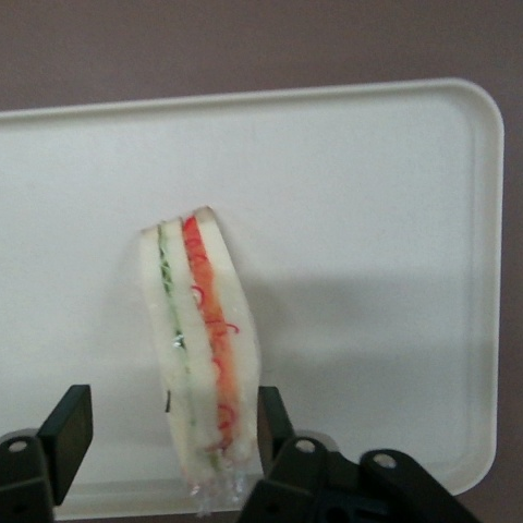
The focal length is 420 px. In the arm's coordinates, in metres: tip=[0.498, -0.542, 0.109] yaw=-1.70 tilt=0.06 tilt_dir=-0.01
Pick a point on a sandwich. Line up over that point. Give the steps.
Sandwich: pixel (199, 349)
Spot straight below the gripper: (182, 368)
Gap right in the picture ≈ 0.009 m
Gap up in the picture ≈ 0.008 m
Picture right, in the arm's axes = (cos(yaw), sin(yaw)) = (cos(-1.70), sin(-1.70)) = (-0.129, -0.992)
Picture up, in the arm's axes = (-sin(yaw), cos(yaw)) = (0.992, -0.129)
Move = gap right * picture right + gap up * picture up = 0.009 * (-0.129, -0.992) + 0.008 * (0.992, -0.129) = (0.007, -0.010) m
Target = tip + move = (0.498, -0.542) + (0.007, -0.010) = (0.505, -0.552) m
Length of the move = sqrt(0.007^2 + (-0.010)^2) = 0.012 m
Lined up already (within 0.02 m)? 0.012 < 0.02, so yes
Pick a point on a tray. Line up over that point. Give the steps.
Tray: pixel (20, 218)
Spot straight below the gripper: (182, 368)
Gap right in the picture ≈ -0.104 m
Gap up in the picture ≈ 0.074 m
Picture right, in the arm's axes = (cos(yaw), sin(yaw)) = (cos(-1.70), sin(-1.70)) = (-0.129, -0.992)
Picture up, in the arm's axes = (-sin(yaw), cos(yaw)) = (0.992, -0.129)
Move = gap right * picture right + gap up * picture up = -0.104 * (-0.129, -0.992) + 0.074 * (0.992, -0.129) = (0.087, 0.094) m
Target = tip + move = (0.498, -0.542) + (0.087, 0.094) = (0.585, -0.448) m
Length of the move = sqrt(0.087^2 + 0.094^2) = 0.128 m
Lined up already (within 0.02 m)? 0.128 >= 0.02, so no
